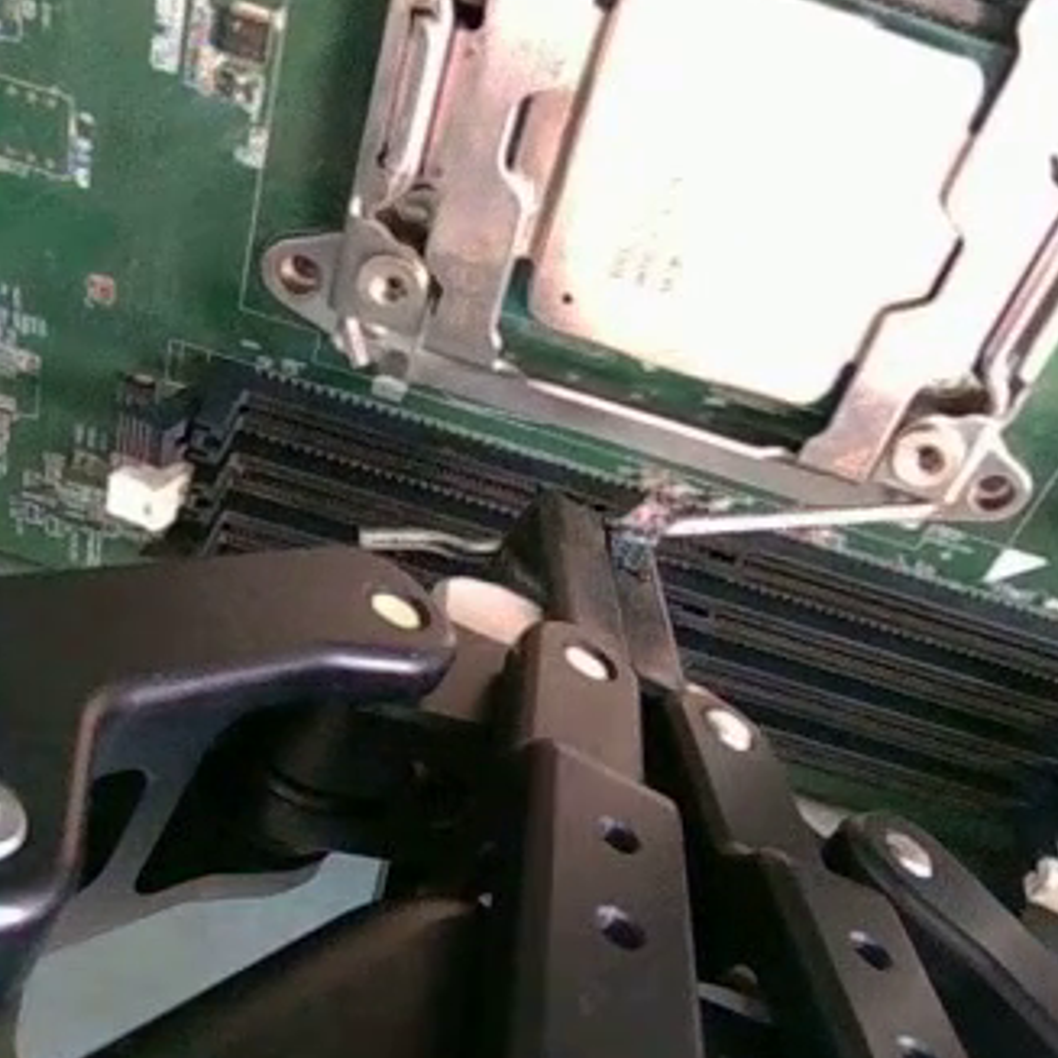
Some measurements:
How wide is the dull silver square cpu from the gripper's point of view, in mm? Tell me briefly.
43 millimetres, roughly.

